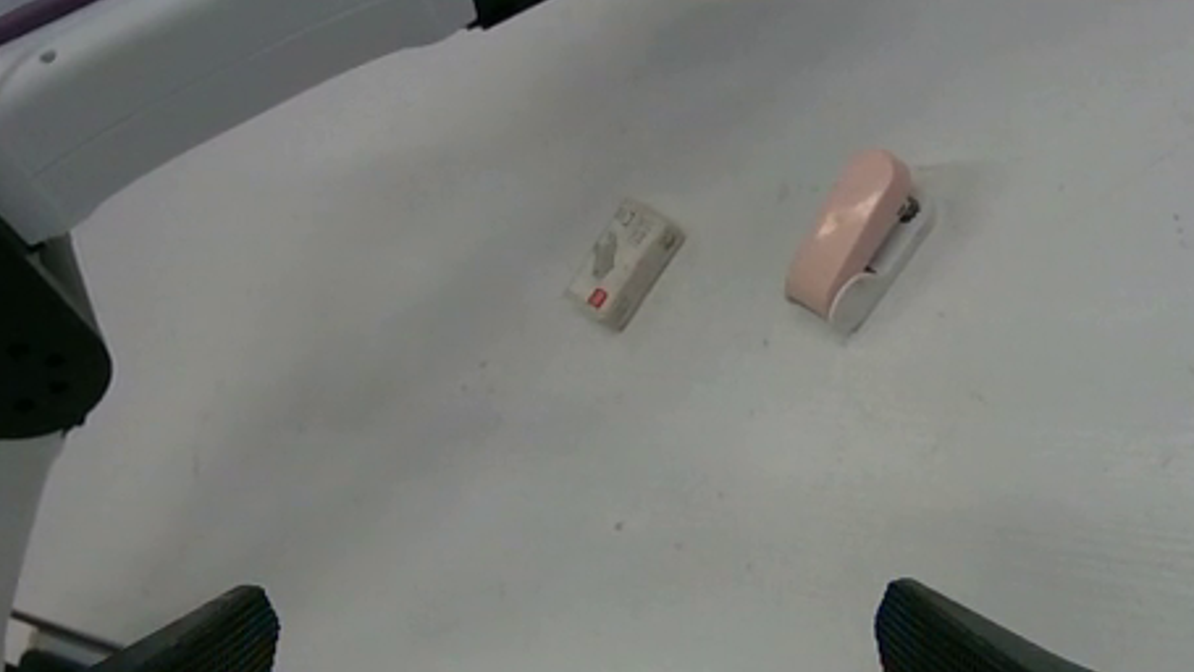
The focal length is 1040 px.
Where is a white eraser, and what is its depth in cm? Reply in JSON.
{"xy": [636, 245], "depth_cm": 46.3}
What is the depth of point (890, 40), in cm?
43.2
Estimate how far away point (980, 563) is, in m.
0.362
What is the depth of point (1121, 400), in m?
0.348
